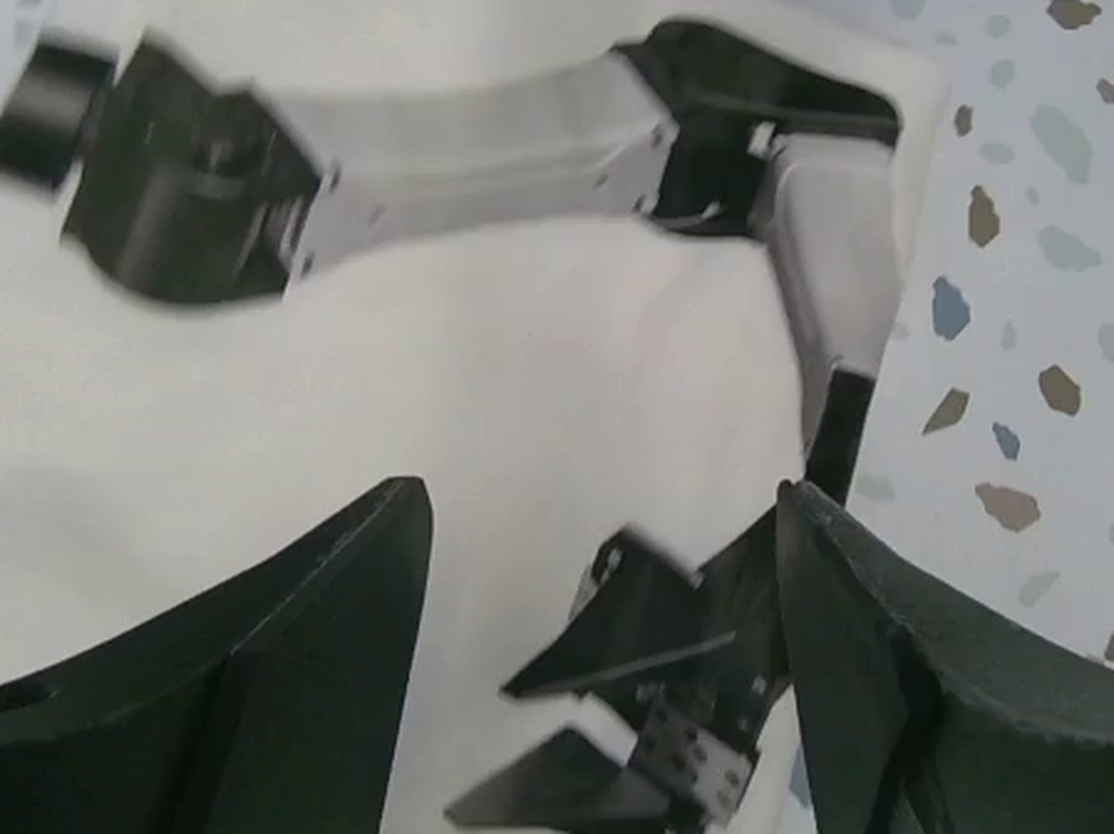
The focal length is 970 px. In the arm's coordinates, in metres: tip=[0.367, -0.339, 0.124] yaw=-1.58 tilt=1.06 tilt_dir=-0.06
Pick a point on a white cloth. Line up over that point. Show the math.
White cloth: at (73, 455)
Where the gripper would land: (580, 521)
Gap right in the image: about -0.124 m
Gap up in the image: about 0.015 m
Image right, in the arm's axes = (cos(yaw), sin(yaw)) = (cos(-1.58), sin(-1.58)) = (-0.009, -1.000)
Image up, in the arm's axes = (-sin(yaw), cos(yaw)) = (1.000, -0.009)
Move = gap right * image right + gap up * image up = -0.124 * (-0.009, -1.000) + 0.015 * (1.000, -0.009) = (0.016, 0.124) m
Target = tip + move = (0.367, -0.339) + (0.016, 0.124) = (0.383, -0.215) m
Length of the move = sqrt(0.016^2 + 0.124^2) = 0.125 m
Lined up to begin with (within 0.02 m)? 0.125 >= 0.02, so no
